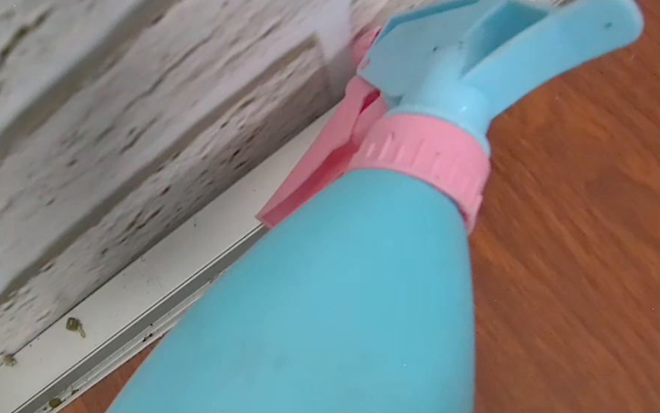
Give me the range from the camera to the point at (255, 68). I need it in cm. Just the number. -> 15.8
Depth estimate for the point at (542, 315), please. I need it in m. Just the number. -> 0.165
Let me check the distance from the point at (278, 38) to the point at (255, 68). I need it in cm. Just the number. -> 1.0
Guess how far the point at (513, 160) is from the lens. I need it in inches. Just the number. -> 7.2
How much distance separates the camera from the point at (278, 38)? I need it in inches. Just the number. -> 6.1
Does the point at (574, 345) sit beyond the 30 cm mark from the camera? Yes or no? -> no
